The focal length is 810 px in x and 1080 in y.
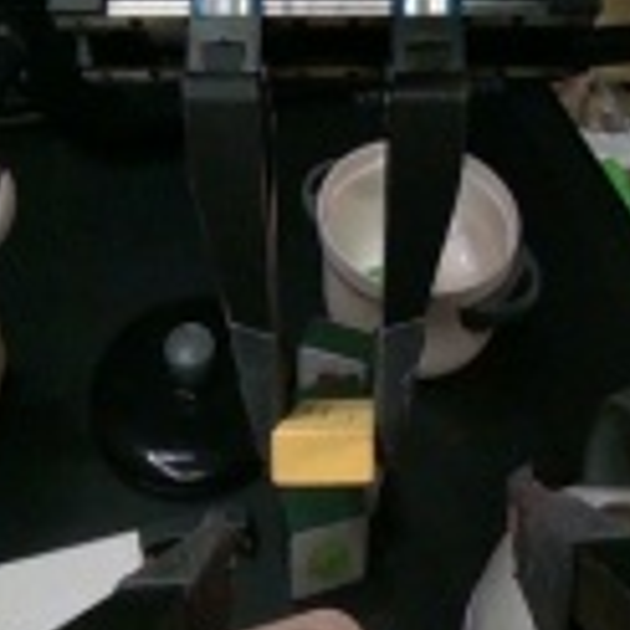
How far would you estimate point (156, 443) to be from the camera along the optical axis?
43.2 cm

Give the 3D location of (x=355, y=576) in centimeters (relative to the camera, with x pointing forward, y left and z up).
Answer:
(39.3, -2.1, -9.8)

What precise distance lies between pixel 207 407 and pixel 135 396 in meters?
0.041

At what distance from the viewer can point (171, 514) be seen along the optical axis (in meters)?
0.418

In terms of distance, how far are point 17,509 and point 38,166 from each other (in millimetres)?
257

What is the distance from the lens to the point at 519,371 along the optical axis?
49.0 cm

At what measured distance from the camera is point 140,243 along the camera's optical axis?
56.1cm

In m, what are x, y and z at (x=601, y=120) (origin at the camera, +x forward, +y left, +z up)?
(1.031, -0.369, 0.187)

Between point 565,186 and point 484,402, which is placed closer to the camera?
point 484,402

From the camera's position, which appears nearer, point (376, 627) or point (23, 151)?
point (376, 627)

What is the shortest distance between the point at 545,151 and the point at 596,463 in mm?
344

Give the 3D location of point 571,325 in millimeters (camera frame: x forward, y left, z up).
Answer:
(518, -168, -5)

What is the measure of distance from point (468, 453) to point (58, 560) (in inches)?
8.74

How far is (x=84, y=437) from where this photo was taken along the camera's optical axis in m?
0.450

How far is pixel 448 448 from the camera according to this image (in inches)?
17.77

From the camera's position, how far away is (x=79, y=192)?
0.595m

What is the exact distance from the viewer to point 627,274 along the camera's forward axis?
552mm

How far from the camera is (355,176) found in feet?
1.781

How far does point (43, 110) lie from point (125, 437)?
29.4 cm

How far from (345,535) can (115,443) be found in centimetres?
13.7
